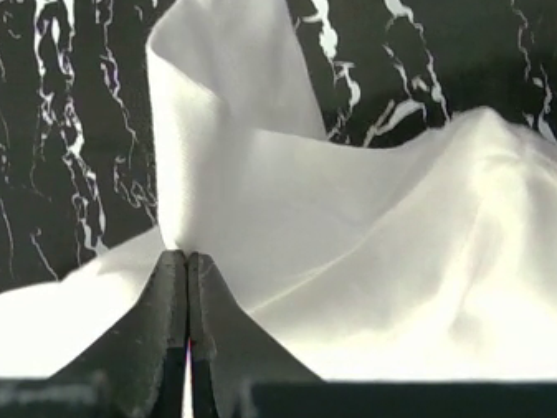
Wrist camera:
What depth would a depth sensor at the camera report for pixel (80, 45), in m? 0.366 meters
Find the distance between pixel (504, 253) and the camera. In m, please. 0.237 meters
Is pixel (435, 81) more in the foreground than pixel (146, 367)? no
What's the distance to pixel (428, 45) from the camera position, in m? 0.266 meters
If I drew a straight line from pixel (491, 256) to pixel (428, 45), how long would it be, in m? 0.088 meters
